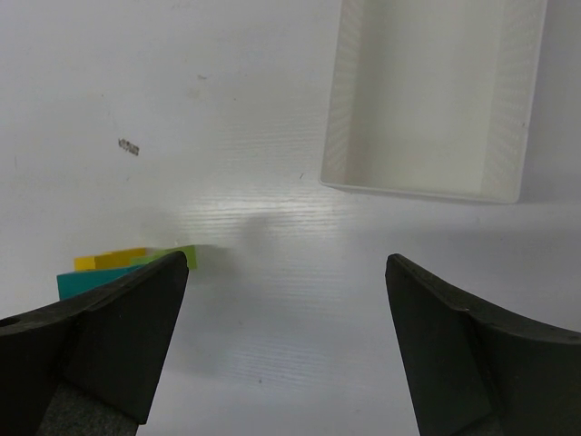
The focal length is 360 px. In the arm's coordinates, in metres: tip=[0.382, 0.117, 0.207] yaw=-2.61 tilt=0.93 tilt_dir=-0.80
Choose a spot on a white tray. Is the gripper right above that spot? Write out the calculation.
White tray: pixel (422, 193)
Going straight down, the gripper lands at: (355, 240)
Error right in the picture: about 0.058 m
Error up in the picture: about 0.042 m
Picture right, in the arm's axes = (cos(yaw), sin(yaw)) = (cos(-2.61), sin(-2.61)) = (-0.862, -0.507)
Picture up, in the arm's axes = (-sin(yaw), cos(yaw)) = (0.507, -0.862)
Move = error right * picture right + error up * picture up = 0.058 * (-0.862, -0.507) + 0.042 * (0.507, -0.862) = (-0.029, -0.066) m
New position = tip + move = (0.382, 0.117) + (-0.029, -0.066) = (0.353, 0.051) m
Distance to move = sqrt((-0.029)^2 + (-0.066)^2) = 0.072 m
Lined up (within 0.02 m)? 0.072 >= 0.02, so no
